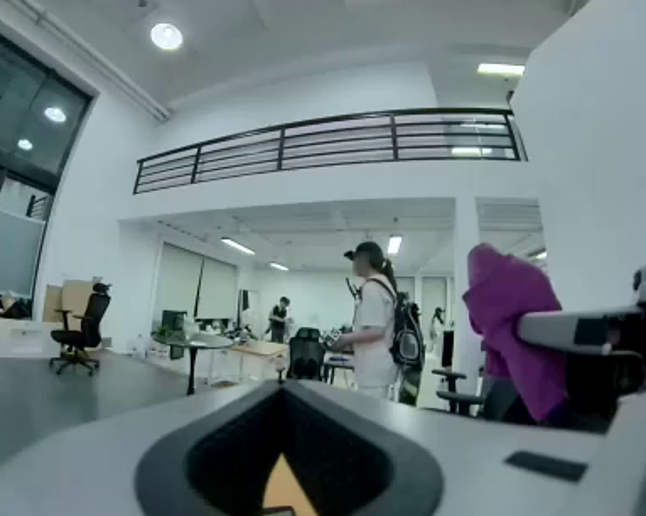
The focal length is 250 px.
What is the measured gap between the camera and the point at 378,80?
11.247 feet

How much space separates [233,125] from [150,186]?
1.903 metres

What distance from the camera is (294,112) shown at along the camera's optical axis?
11.796ft

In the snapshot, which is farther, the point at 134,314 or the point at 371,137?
the point at 134,314

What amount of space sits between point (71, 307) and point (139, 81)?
4309 mm

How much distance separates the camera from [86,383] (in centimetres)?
197.1

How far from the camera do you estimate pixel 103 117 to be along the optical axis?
3188mm

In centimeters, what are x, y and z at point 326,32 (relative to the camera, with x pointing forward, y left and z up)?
(341.7, -18.6, 371.5)

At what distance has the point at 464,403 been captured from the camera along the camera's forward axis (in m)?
1.134

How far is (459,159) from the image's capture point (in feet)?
8.833

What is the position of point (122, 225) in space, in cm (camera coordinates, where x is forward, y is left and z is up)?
(384.0, 371.4, 62.4)

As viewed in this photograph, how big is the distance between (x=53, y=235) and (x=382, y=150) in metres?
4.945

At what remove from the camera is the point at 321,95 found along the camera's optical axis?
3571 mm

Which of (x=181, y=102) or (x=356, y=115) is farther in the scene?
(x=181, y=102)

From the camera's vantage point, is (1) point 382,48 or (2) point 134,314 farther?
(2) point 134,314

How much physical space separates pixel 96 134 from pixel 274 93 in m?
3.236

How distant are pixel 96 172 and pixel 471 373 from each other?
6033 millimetres

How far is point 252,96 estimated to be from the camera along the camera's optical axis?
3.890 m

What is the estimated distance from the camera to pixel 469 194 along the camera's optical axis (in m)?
2.590

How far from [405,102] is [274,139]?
195.8 cm

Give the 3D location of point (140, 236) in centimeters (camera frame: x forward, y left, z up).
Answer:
(426.6, 360.1, 42.5)
